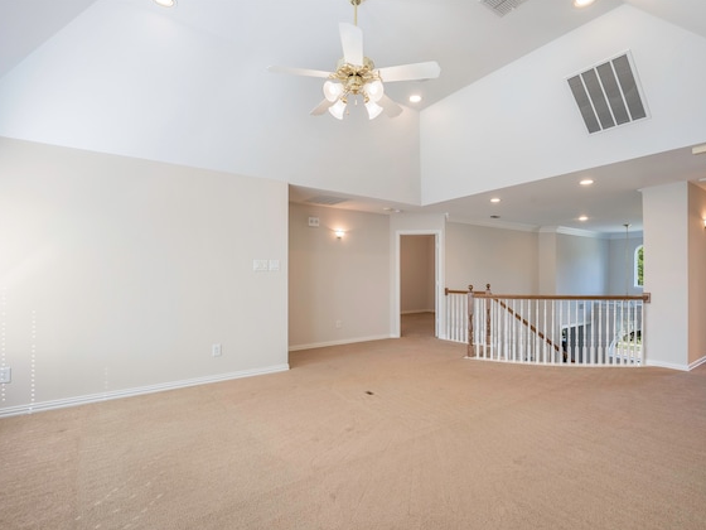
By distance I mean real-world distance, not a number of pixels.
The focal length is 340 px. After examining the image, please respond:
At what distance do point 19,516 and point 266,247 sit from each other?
308 centimetres

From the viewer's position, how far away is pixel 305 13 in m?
3.04

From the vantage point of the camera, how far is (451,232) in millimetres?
7496

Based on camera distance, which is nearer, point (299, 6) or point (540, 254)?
point (299, 6)

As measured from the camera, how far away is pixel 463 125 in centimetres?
473

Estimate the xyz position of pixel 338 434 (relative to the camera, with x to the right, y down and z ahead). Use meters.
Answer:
(-0.11, 1.36, 2.75)

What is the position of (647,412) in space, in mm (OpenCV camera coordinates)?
(2720, 1354, 3009)

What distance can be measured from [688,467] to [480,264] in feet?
19.9

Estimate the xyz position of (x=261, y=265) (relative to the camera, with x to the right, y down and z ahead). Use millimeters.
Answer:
(-1166, 7, 4459)

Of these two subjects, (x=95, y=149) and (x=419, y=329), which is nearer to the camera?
(x=95, y=149)

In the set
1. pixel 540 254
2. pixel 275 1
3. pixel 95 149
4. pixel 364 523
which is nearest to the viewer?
pixel 364 523

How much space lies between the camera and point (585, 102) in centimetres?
354

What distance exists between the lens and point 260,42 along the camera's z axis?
344cm

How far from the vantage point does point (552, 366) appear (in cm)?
451

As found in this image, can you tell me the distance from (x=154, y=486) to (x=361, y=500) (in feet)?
4.20

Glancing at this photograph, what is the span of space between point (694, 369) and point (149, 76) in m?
7.26

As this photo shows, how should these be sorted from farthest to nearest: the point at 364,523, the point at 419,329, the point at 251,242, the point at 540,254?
the point at 540,254 > the point at 419,329 > the point at 251,242 > the point at 364,523

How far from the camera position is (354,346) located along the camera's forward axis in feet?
19.8

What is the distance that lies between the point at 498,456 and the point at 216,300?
334 centimetres

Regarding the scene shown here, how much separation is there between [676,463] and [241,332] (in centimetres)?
418

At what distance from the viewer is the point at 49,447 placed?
2.68 m

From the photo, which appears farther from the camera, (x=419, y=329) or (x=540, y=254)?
(x=540, y=254)

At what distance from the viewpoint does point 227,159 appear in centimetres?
414
